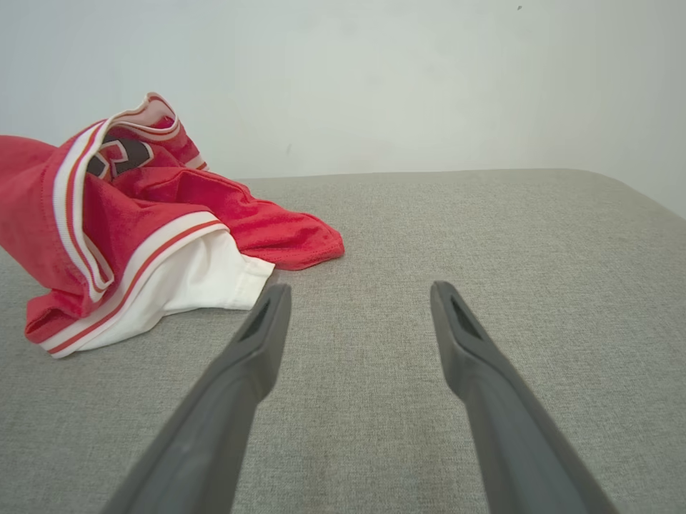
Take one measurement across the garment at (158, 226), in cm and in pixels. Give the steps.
Actual span ≈ 14.1 cm
Endpoints: (127, 111), (181, 311)
Span in the image = √((181 − 127)² + (311 − 111)²) = 207 px
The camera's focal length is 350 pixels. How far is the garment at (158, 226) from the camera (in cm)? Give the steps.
Distance = focal length × actual span / span in the image = 350 × 14.1 / 207 = 23.8 cm
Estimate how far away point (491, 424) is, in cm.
7.0
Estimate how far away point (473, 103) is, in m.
0.597
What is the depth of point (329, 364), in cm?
20.9
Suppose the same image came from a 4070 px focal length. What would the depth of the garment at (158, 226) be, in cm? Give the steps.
Distance = focal length × actual span / span in the image = 4070 × 14.1 / 207 = 277.2 cm
